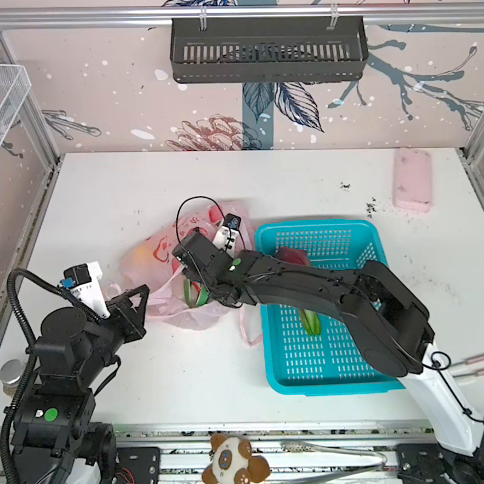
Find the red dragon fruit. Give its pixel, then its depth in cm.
(284, 255), 93.2 cm
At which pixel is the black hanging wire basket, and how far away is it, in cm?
(241, 49), 109.9 cm
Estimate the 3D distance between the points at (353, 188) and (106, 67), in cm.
70.5
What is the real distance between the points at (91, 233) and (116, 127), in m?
0.32
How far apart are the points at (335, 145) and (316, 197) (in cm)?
20.8
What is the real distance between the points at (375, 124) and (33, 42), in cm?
90.5
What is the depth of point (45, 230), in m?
1.11
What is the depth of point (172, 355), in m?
0.89
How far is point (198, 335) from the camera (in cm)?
91.0
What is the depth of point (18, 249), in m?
1.11
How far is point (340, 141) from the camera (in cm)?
127.0
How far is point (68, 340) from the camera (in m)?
0.56
